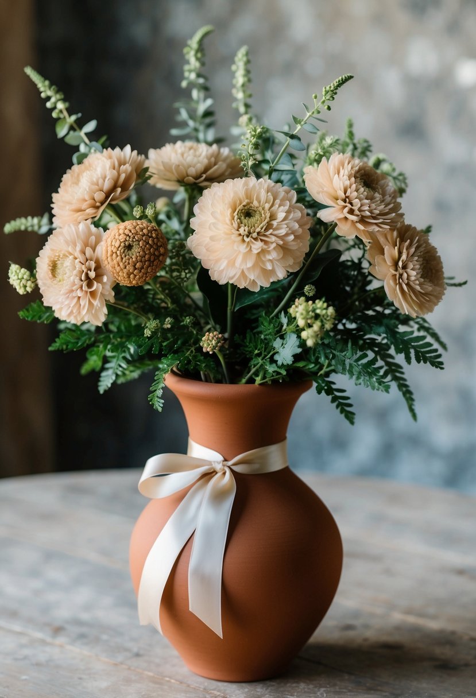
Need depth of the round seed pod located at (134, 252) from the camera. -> approx. 0.794 metres
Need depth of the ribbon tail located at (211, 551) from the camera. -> approx. 0.839 metres
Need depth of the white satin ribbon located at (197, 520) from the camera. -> approx. 0.855 metres
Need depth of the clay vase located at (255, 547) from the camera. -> approx. 0.841 metres
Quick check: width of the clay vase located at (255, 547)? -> approx. 0.155 metres
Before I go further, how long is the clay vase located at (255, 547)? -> approx. 0.219 metres
